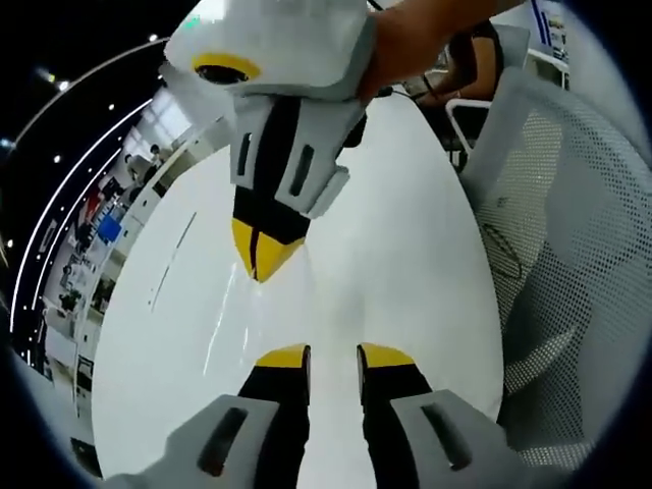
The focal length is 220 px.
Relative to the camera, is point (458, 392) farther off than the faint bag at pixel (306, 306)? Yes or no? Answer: no
